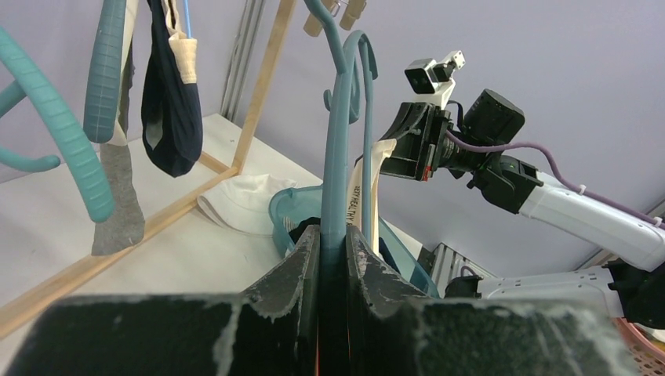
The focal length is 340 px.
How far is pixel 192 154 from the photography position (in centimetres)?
29.9

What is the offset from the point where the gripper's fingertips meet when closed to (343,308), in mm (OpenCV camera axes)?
(4, 20, -40)

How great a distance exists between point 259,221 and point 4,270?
1.282 feet

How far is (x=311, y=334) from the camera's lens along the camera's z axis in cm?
8.8

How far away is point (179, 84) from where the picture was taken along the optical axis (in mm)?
291

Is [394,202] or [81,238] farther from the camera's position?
[394,202]

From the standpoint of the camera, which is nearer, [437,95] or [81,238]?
[437,95]

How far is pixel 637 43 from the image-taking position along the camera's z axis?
0.625 meters

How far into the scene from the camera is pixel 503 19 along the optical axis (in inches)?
26.93

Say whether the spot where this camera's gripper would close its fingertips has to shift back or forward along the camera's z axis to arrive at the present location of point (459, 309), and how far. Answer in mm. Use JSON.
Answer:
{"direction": "back", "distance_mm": 116}

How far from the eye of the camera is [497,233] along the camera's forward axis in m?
0.870

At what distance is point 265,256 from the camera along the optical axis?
669 mm

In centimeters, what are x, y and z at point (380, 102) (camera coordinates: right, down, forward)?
(10.7, -21.8, 84.7)

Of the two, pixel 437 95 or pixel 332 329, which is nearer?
pixel 332 329

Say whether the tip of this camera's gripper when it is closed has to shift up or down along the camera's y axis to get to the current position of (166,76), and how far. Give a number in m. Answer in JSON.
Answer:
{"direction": "up", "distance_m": 0.117}

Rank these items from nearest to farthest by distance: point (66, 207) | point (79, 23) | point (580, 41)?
point (79, 23), point (66, 207), point (580, 41)

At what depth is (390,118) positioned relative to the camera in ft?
2.808

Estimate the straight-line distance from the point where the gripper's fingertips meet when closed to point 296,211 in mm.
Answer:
598

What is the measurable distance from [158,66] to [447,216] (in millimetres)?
777

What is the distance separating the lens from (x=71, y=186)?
2.012 ft

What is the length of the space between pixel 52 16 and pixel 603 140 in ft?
3.334

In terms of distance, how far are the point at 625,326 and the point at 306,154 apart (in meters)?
0.817

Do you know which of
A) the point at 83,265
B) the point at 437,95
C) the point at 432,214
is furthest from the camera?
the point at 432,214

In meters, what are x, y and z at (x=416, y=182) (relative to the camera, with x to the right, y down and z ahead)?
(0.209, -0.017, 0.897)

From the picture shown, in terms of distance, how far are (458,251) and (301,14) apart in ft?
2.436

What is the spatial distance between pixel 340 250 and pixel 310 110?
0.845 metres

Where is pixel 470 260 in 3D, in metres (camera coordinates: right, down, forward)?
(0.366, 0.196, 0.930)
